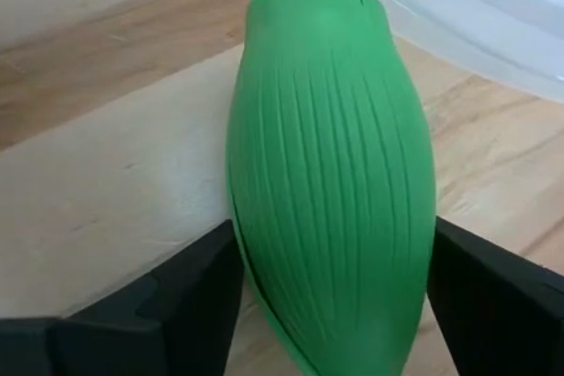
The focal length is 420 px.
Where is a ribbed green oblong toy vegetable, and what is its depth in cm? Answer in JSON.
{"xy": [330, 163], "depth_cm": 7.8}
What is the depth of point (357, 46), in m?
0.088
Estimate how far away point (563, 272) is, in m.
0.130
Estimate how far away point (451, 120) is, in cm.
13.7
